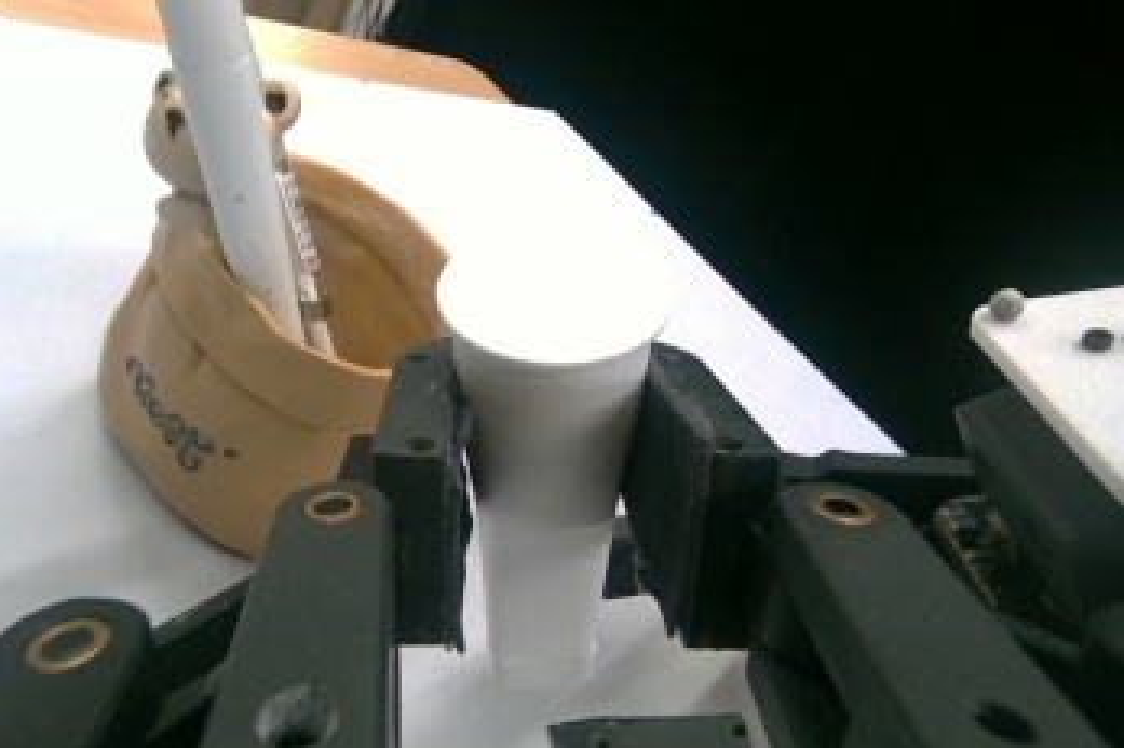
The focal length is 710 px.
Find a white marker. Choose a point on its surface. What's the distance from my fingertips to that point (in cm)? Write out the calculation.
Where the fingertips would meet: at (532, 401), depth: about 11.2 cm
White marker: at (208, 89), depth: about 11.7 cm
Ahead = object depth - fingertip depth = 11.7 - 11.2 = 0.5 cm
Right of the fingertips: about -5.3 cm
Down from the fingertips: about -5.2 cm
Distance = sqrt(ahead^2 + right^2 + down^2) = sqrt(0.5^2 + (-5.3)^2 + (-5.2)^2) = 7.4 cm
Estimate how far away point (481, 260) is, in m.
0.097
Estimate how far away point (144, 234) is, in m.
0.253
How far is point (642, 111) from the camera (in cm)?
107.4
